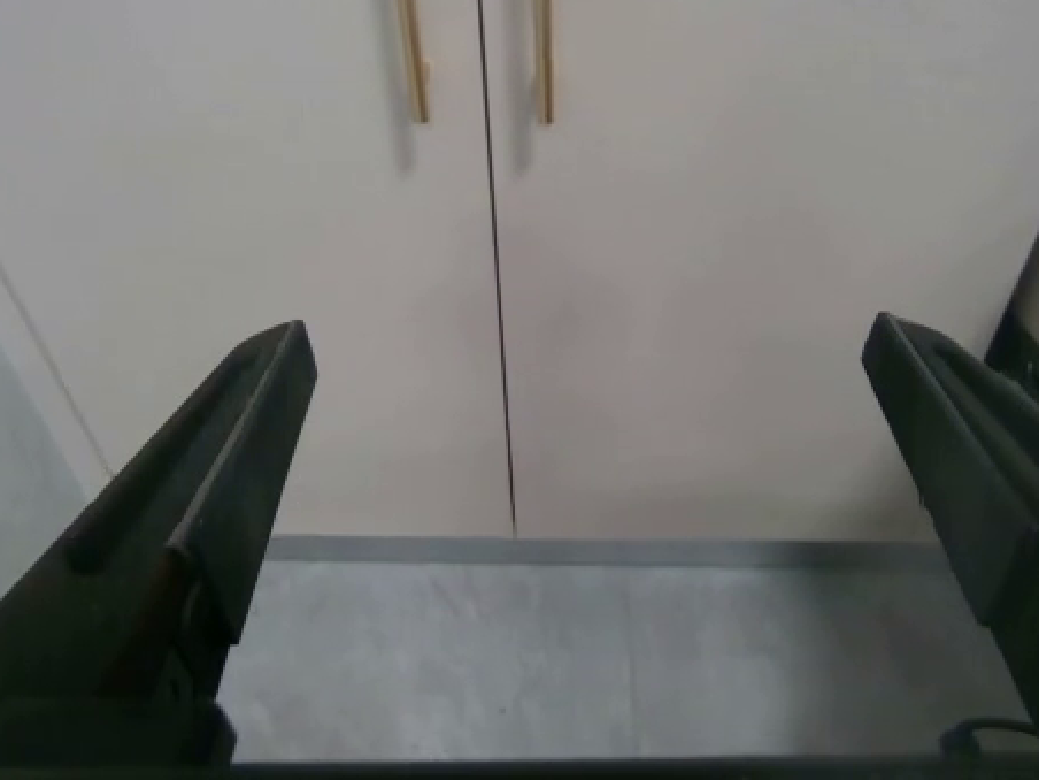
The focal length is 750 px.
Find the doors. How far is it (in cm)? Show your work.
Location: (725, 228)
Opposite edges: (502, 246), (1030, 246)
Size in pixels = 1030 - 502 = 528 px
True size ≈ 38.9 cm
Depth = focal length * true size / size in pixels = 750 * 38.9 / 528 = 55.3 cm
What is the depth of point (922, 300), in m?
0.576
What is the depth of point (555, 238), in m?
0.553
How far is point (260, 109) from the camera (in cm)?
49.7
